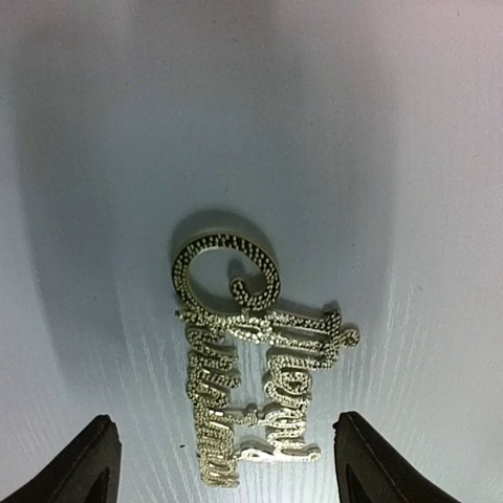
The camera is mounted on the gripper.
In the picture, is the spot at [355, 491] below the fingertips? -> yes
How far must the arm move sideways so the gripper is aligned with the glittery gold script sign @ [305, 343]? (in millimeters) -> 26mm to the right
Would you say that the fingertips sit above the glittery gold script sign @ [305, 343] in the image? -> no
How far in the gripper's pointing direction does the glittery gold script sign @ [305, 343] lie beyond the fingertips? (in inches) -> ~1in
